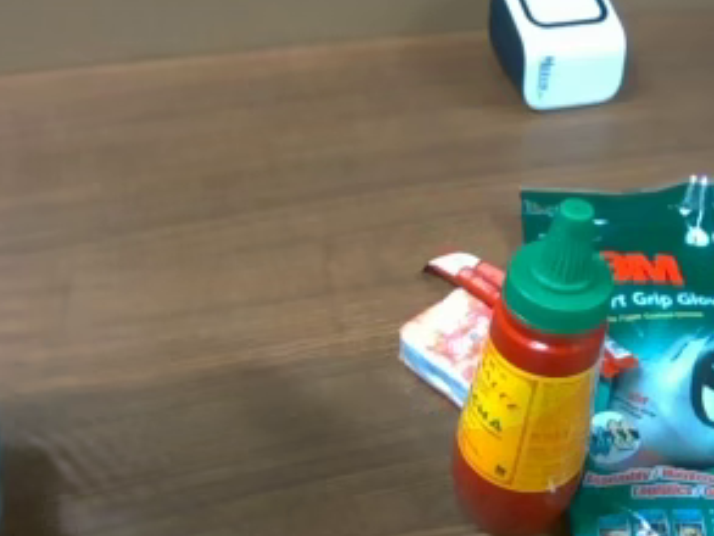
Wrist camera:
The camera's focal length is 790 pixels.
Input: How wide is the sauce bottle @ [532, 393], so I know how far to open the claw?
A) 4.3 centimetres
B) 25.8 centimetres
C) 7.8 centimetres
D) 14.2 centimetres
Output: A)
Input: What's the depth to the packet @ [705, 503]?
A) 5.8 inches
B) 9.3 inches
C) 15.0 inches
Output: C)
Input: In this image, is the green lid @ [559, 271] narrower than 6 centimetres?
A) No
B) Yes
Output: B)
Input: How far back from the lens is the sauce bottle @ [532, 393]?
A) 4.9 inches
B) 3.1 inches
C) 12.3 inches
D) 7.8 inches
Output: C)
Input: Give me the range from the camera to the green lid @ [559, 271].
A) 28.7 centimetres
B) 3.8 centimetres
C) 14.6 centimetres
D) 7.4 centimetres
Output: A)
